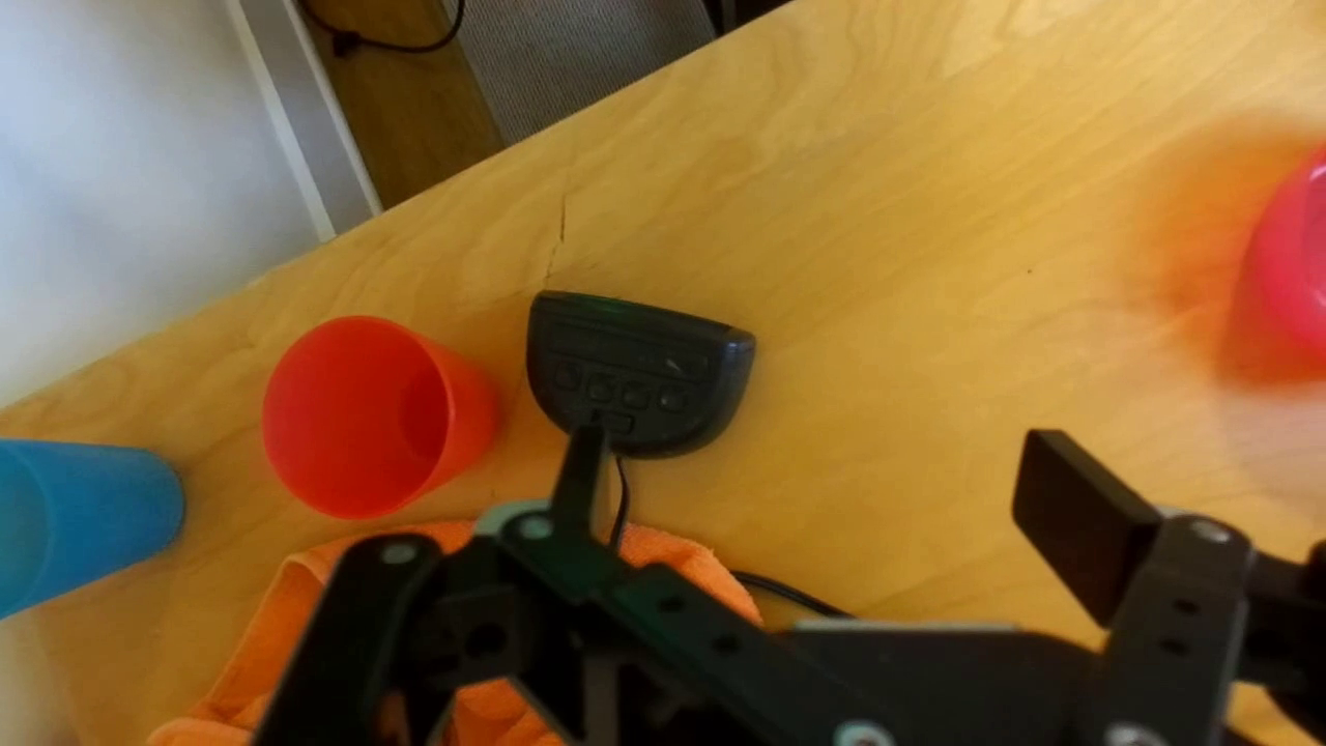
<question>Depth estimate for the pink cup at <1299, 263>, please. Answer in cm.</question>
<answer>Approximately 29.9 cm.</answer>
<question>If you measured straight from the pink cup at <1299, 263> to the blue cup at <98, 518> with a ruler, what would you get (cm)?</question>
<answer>Approximately 50.0 cm.</answer>
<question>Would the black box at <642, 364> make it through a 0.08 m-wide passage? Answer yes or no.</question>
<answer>Yes.</answer>
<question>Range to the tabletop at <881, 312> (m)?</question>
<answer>Approximately 0.345 m.</answer>
